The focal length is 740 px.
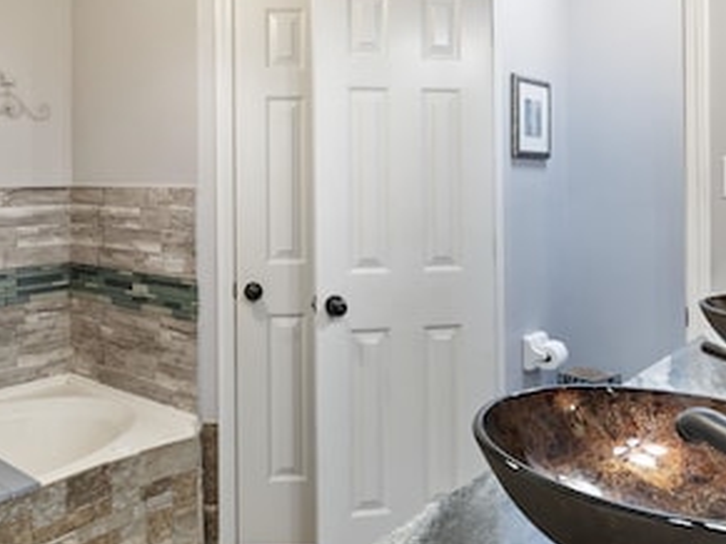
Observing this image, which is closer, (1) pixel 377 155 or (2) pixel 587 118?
(1) pixel 377 155

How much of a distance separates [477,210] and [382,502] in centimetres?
106

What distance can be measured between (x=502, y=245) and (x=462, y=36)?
778mm

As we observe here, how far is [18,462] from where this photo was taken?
286 cm

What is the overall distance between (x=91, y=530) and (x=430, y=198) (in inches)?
60.1

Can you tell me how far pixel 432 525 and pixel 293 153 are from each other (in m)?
2.01

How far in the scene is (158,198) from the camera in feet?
9.27

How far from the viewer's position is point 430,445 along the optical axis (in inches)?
106

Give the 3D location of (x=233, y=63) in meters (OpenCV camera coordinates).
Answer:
(-0.48, -0.77, 2.62)

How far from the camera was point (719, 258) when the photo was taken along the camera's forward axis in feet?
7.15

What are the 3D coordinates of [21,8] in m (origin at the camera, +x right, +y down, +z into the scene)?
(-1.48, -1.14, 2.96)

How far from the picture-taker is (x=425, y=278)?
2608 millimetres

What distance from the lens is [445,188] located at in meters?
2.60

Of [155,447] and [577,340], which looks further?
[577,340]

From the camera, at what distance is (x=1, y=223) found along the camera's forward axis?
297cm

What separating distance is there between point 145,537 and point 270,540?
20.5 inches

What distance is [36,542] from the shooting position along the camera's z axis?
2.17 meters

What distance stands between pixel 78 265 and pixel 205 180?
91cm

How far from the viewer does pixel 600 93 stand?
3664mm

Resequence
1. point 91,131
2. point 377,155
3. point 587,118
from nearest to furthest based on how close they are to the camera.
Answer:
point 377,155 < point 91,131 < point 587,118

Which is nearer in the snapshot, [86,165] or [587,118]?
[86,165]

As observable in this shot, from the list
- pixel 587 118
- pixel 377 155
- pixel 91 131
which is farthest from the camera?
pixel 587 118

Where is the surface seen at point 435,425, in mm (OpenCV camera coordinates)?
(238, 520, 2698)
